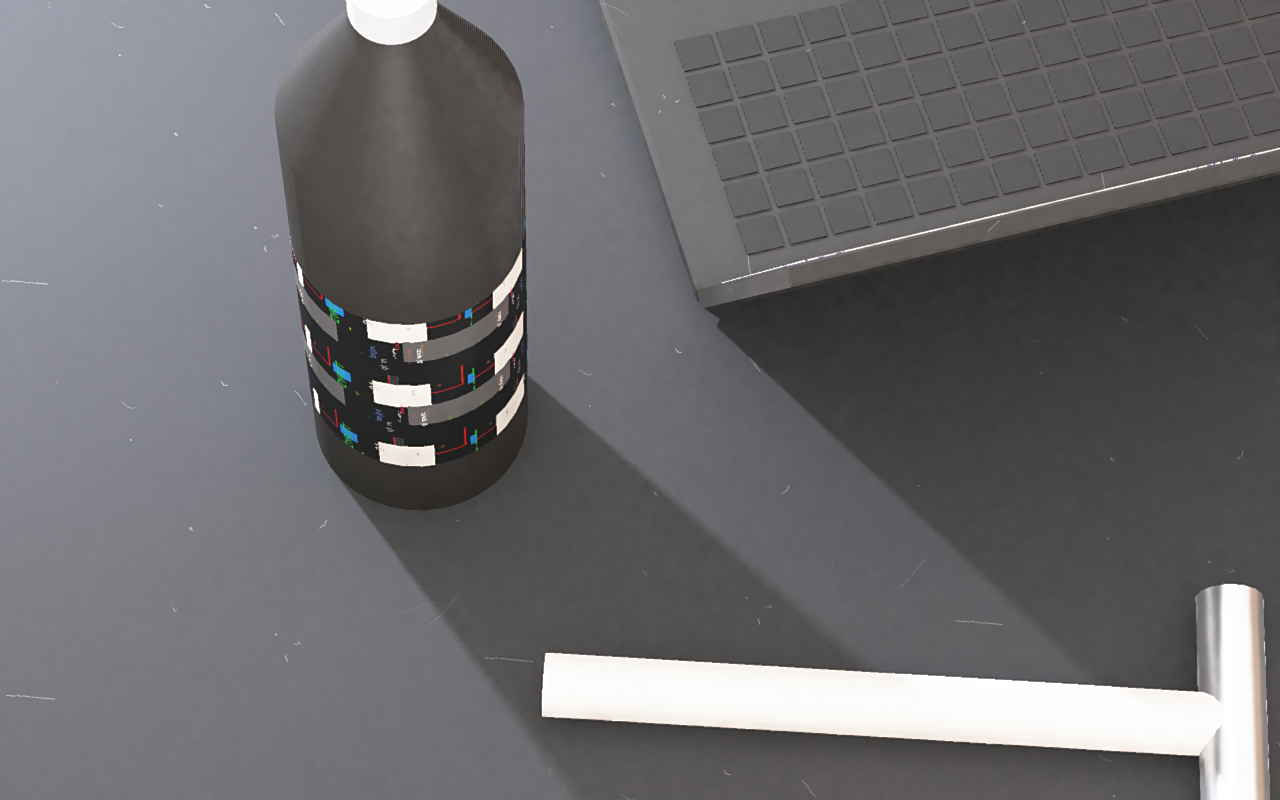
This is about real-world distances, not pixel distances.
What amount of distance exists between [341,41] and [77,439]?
0.307 m

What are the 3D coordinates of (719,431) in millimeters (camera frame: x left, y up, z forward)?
(-33, -13, 1399)

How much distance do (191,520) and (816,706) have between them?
0.266 m

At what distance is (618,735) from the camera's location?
1335 millimetres

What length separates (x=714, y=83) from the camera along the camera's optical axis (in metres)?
1.463

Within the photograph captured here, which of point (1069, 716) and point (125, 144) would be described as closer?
point (1069, 716)

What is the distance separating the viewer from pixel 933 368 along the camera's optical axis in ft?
4.643

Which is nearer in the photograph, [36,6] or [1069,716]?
[1069,716]

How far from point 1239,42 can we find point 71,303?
0.517m

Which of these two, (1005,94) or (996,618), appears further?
(1005,94)

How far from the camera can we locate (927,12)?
148.4cm

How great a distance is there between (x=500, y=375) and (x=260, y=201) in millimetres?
188

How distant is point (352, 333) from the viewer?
4.123 ft

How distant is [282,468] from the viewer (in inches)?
54.57

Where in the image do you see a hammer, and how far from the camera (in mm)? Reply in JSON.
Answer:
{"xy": [964, 704], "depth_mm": 1317}

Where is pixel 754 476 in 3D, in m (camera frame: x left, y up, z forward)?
(-0.047, -0.031, 1.390)

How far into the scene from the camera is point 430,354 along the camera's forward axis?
126.4 centimetres

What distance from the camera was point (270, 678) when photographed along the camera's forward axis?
52.86 inches
